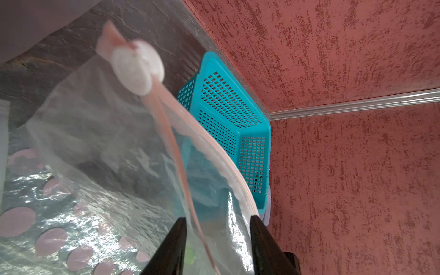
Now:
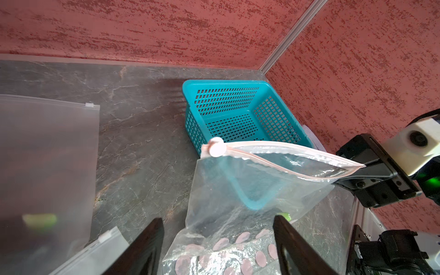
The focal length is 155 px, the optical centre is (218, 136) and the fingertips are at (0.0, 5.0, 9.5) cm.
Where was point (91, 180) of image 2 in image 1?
[35, 36]
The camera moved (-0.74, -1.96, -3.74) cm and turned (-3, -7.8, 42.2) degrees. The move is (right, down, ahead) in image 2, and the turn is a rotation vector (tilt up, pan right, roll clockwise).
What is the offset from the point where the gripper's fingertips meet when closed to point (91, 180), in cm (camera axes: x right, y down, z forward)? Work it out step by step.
Match in image 1: (35, 36)
Lens distortion: small, but non-square pixels can throw off triangulation
Depth by eye ≈ 24.2 cm
Right of the camera ≈ -19.9 cm
Down from the camera ≈ 6.5 cm
Offset = (right, down, depth) − fingertips = (-19.9, 6.5, 24.2) − (0.0, 5.0, 9.5) = (-19.9, 1.5, 14.7) cm
Between the fingers? no
